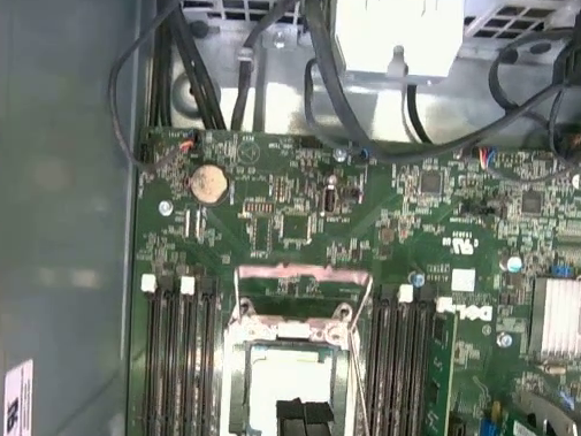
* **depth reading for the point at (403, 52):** 17.8 centimeters
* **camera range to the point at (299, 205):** 25.8 centimeters
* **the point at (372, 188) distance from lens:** 26.0 centimeters
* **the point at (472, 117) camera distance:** 27.7 centimeters
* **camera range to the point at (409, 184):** 26.1 centimeters
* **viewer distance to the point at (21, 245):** 13.9 centimeters
